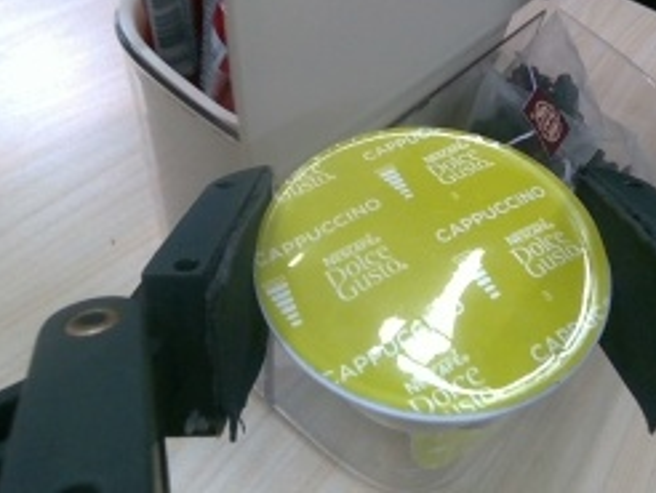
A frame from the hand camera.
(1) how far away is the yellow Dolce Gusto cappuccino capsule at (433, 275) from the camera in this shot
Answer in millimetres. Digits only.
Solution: 74
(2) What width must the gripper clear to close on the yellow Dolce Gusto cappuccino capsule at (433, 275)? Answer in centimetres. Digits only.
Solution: 4.6
